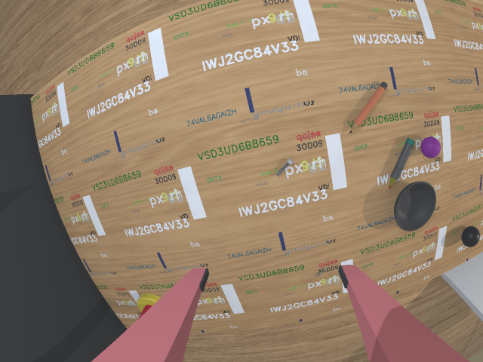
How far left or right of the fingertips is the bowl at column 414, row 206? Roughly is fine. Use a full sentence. The off-center distance of the bowl at column 414, row 206 from the gripper centerline is 31 cm to the right.
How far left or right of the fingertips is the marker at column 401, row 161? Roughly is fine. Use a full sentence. The off-center distance of the marker at column 401, row 161 from the gripper centerline is 25 cm to the right.
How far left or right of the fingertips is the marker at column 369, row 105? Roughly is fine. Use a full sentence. The off-center distance of the marker at column 369, row 105 from the gripper centerline is 17 cm to the right.
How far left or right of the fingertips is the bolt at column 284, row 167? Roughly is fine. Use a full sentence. The off-center distance of the bolt at column 284, row 167 from the gripper centerline is 2 cm to the right.
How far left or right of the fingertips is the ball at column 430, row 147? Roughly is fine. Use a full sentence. The off-center distance of the ball at column 430, row 147 from the gripper centerline is 30 cm to the right.
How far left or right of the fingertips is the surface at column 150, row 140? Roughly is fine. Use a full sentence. The off-center distance of the surface at column 150, row 140 from the gripper centerline is 22 cm to the left.
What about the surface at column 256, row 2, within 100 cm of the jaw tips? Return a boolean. true
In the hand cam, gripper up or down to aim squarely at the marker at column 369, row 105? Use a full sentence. Pointing the TCP at the marker at column 369, row 105 means moving it in the image up.
